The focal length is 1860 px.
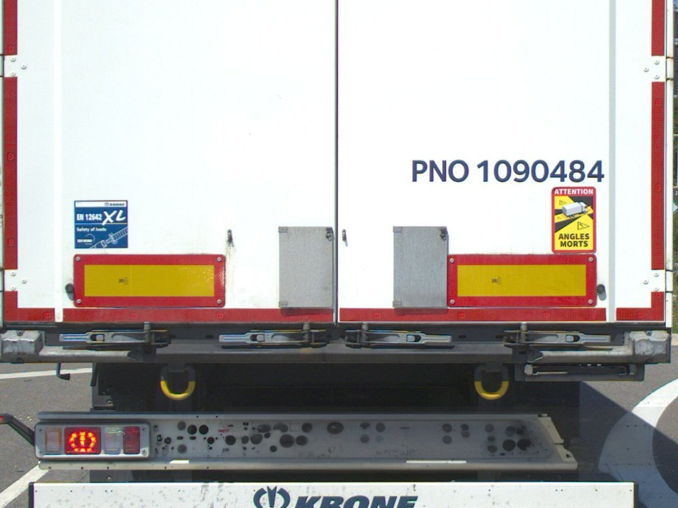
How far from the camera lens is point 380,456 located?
728 cm

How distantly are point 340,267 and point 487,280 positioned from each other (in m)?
0.61

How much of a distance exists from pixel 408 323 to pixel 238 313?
645mm

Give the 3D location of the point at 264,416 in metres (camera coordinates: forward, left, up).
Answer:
(9.96, 0.40, -0.87)

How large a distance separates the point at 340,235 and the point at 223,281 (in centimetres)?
60

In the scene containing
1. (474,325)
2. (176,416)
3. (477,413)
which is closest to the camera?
(474,325)

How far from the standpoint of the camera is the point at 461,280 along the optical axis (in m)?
7.01

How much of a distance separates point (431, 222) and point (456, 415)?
7.96ft

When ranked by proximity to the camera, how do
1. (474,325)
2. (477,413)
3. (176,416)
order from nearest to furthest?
(474,325) < (176,416) < (477,413)

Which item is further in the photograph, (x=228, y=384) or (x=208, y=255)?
(x=228, y=384)

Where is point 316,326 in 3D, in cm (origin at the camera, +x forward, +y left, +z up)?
(696, 8, -27)

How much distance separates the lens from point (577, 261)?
7.22 metres

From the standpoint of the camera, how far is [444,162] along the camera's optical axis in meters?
7.19

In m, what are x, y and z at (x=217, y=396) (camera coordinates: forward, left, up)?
(8.83, 0.58, -0.67)

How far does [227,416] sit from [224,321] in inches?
103

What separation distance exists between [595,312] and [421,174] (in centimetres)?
84

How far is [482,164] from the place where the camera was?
24.1 ft

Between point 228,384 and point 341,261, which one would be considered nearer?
point 341,261

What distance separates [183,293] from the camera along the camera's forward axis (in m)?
6.97

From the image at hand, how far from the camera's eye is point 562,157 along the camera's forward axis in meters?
7.37

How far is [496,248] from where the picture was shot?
7357mm

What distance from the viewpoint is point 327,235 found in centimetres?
738
